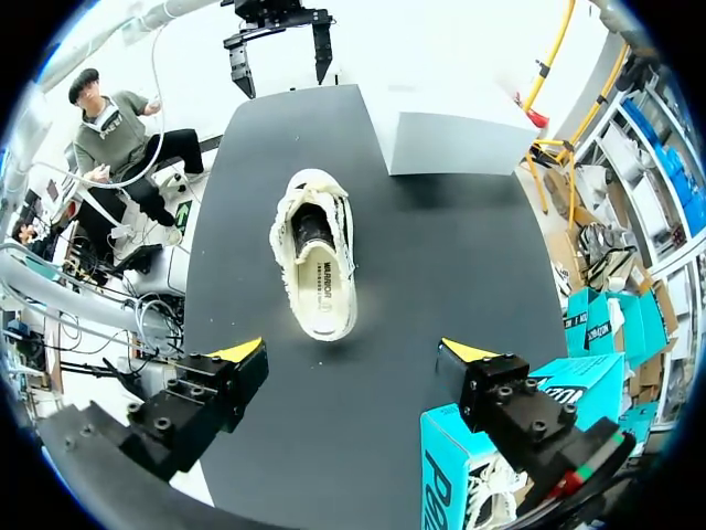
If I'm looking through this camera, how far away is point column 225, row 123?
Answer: ~1328 millimetres
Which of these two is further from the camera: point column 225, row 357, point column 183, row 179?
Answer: Point column 183, row 179
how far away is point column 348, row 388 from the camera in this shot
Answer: ~279 millimetres
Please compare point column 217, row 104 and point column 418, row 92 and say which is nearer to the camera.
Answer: Point column 418, row 92
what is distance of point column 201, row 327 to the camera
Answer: ~305 millimetres
